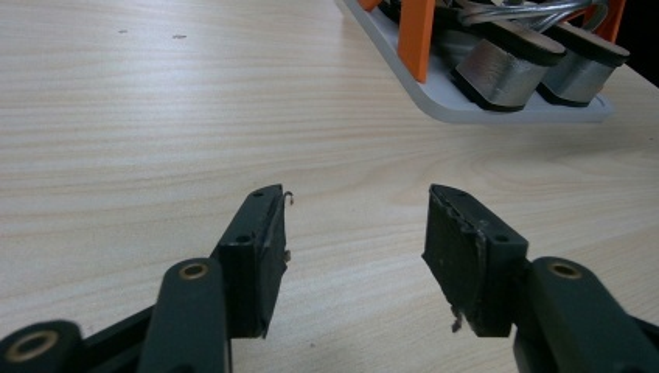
Point 356,111 is at a depth of 9 inches.
The 3D distance between point 201,266 and point 404,126 comes to 8 inches.
In camera coordinates, point 407,146 has a depth of 9 inches.
Given point 507,264 and point 404,126, the farther one from the lens is point 404,126.
The picture puts point 218,250 at a depth of 3 inches.
